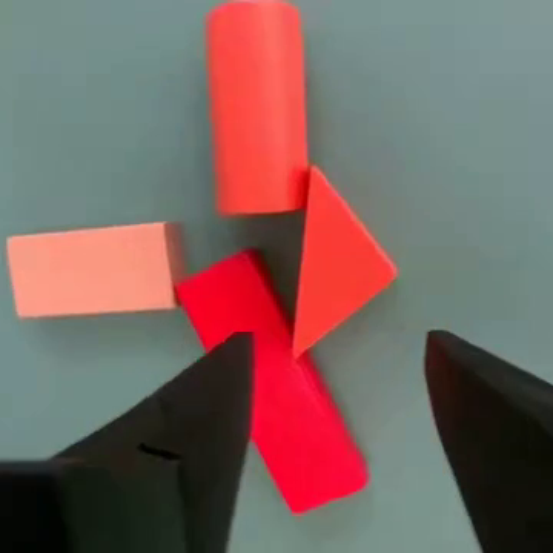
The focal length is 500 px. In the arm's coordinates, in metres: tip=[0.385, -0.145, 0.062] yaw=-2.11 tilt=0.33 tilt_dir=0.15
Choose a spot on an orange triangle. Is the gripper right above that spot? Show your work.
Orange triangle: pixel (331, 263)
Spot straight below the gripper: (377, 304)
Gap right in the picture ≈ -0.012 m
Gap up in the picture ≈ 0.017 m
Picture right, in the arm's axes = (cos(yaw), sin(yaw)) = (cos(-2.11), sin(-2.11)) = (-0.513, -0.858)
Picture up, in the arm's axes = (-sin(yaw), cos(yaw)) = (0.858, -0.513)
Move = gap right * picture right + gap up * picture up = -0.012 * (-0.513, -0.858) + 0.017 * (0.858, -0.513) = (0.021, 0.002) m
Goal = tip + move = (0.385, -0.145) + (0.021, 0.002) = (0.406, -0.143) m
Length of the move = sqrt(0.021^2 + 0.002^2) = 0.021 m
Lined up (within 0.02 m)? 0.021 >= 0.02, so no
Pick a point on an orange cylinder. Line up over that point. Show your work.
Orange cylinder: pixel (257, 105)
Spot straight below the gripper: (377, 304)
Gap right in the picture ≈ -0.036 m
Gap up in the picture ≈ 0.064 m
Picture right, in the arm's axes = (cos(yaw), sin(yaw)) = (cos(-2.11), sin(-2.11)) = (-0.513, -0.858)
Picture up, in the arm's axes = (-sin(yaw), cos(yaw)) = (0.858, -0.513)
Move = gap right * picture right + gap up * picture up = -0.036 * (-0.513, -0.858) + 0.064 * (0.858, -0.513) = (0.073, -0.002) m
Goal = tip + move = (0.385, -0.145) + (0.073, -0.002) = (0.458, -0.147) m
Length of the move = sqrt(0.073^2 + (-0.002)^2) = 0.073 m
Lined up before moving (within 0.02 m)? 0.073 >= 0.02, so no
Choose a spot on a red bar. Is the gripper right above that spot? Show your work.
Red bar: pixel (269, 383)
Spot straight below the gripper: (377, 304)
Gap right in the picture ≈ -0.035 m
Gap up in the picture ≈ -0.027 m
Picture right, in the arm's axes = (cos(yaw), sin(yaw)) = (cos(-2.11), sin(-2.11)) = (-0.513, -0.858)
Picture up, in the arm's axes = (-sin(yaw), cos(yaw)) = (0.858, -0.513)
Move = gap right * picture right + gap up * picture up = -0.035 * (-0.513, -0.858) + (-0.027) * (0.858, -0.513) = (-0.005, 0.044) m
Goal = tip + move = (0.385, -0.145) + (-0.005, 0.044) = (0.380, -0.101) m
Length of the move = sqrt((-0.005)^2 + 0.044^2) = 0.044 m
Lined up (within 0.02 m)? 0.044 >= 0.02, so no
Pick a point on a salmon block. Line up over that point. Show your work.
Salmon block: pixel (92, 269)
Spot straight below the gripper: (377, 304)
Gap right in the picture ≈ -0.100 m
Gap up in the picture ≈ 0.011 m
Picture right, in the arm's axes = (cos(yaw), sin(yaw)) = (cos(-2.11), sin(-2.11)) = (-0.513, -0.858)
Picture up, in the arm's axes = (-sin(yaw), cos(yaw)) = (0.858, -0.513)
Move = gap right * picture right + gap up * picture up = -0.100 * (-0.513, -0.858) + 0.011 * (0.858, -0.513) = (0.061, 0.080) m
Goal = tip + move = (0.385, -0.145) + (0.061, 0.080) = (0.446, -0.065) m
Length of the move = sqrt(0.061^2 + 0.080^2) = 0.101 m
Lined up before moving (within 0.02 m)? 0.101 >= 0.02, so no
